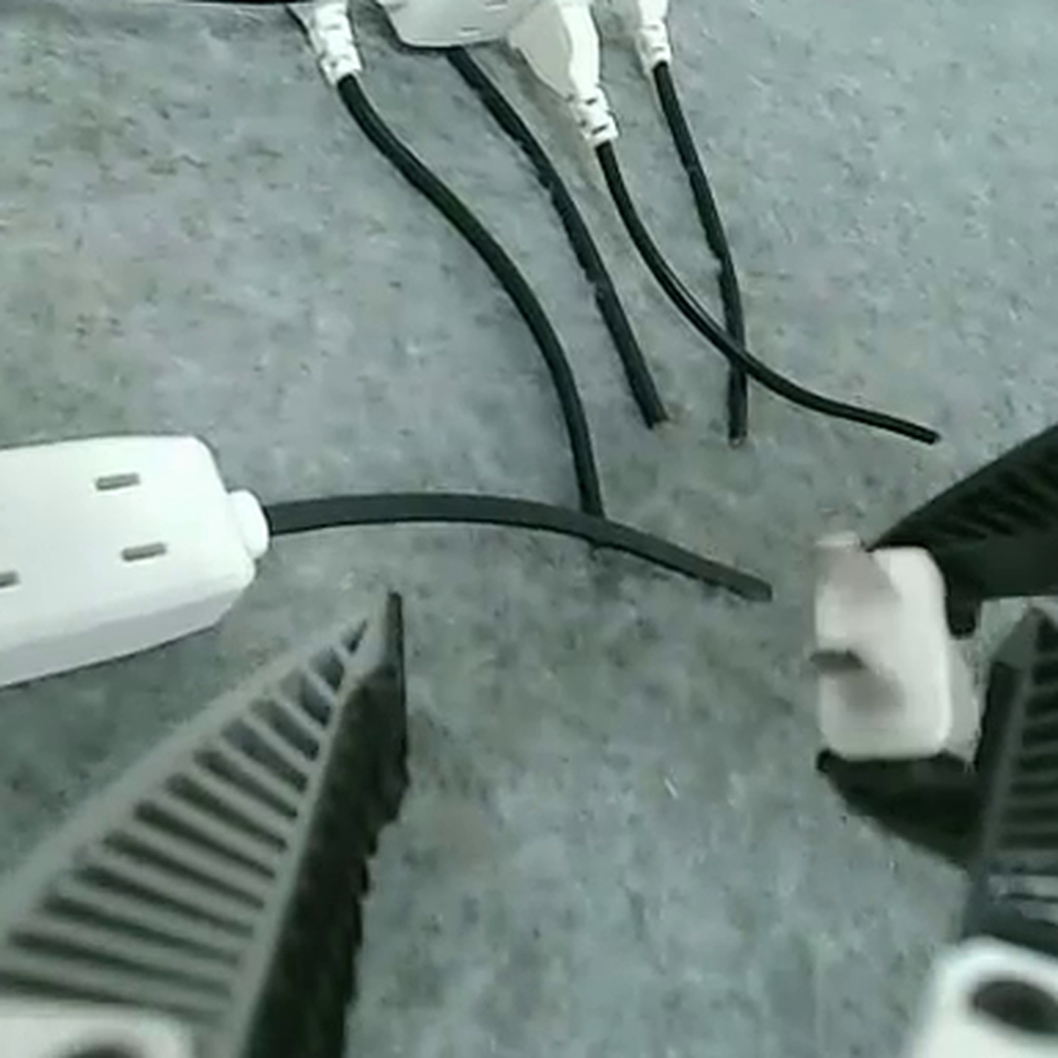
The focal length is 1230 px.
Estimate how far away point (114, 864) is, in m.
0.086
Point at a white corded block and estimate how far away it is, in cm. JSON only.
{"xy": [23, 564], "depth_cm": 17.4}
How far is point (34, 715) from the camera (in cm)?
18.5
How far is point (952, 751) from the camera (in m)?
0.153
